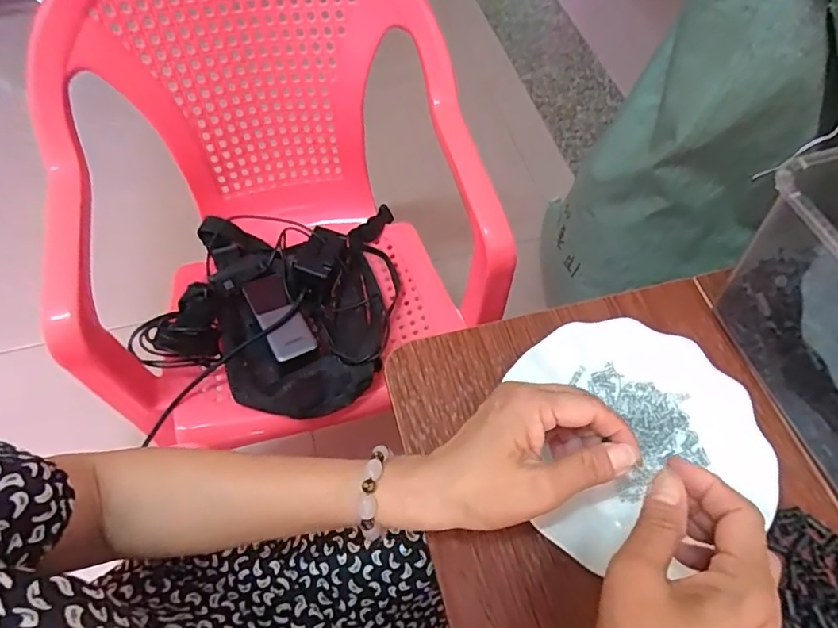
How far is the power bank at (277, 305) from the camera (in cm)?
65.6
